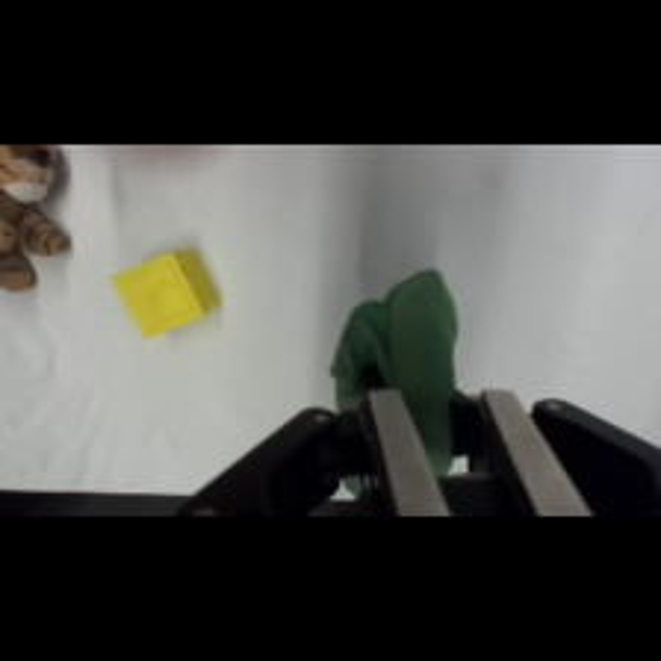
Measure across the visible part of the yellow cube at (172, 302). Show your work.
Real size: about 5.1 cm
Endpoints: (154, 265), (183, 323)
Size in pixels = sqrt((183 - 154)^2 + (323 - 265)^2) = 65 px
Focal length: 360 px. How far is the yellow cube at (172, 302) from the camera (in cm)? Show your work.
Depth = focal length * real size / size in pixels = 360 * 5.1 / 65 = 28.2 cm
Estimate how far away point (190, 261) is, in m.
0.308
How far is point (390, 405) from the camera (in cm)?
10.8
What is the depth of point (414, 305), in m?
0.134
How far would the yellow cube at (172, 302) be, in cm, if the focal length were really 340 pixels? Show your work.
Depth = focal length * real size / size in pixels = 340 * 5.1 / 65 = 26.7 cm
